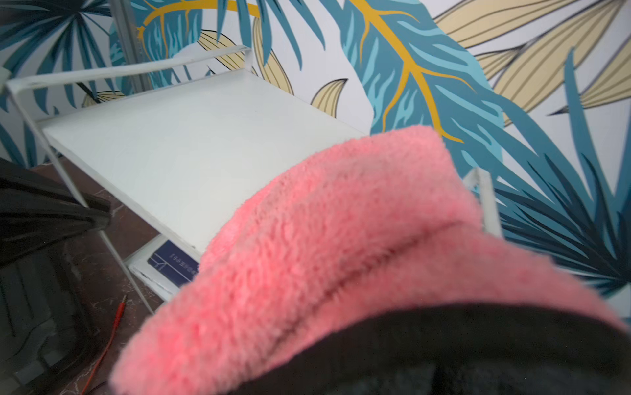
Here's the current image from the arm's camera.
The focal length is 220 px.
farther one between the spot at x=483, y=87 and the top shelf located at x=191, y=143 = the spot at x=483, y=87
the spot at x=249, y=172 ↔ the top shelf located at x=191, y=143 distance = 2.0 inches
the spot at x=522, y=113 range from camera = 12.1 inches
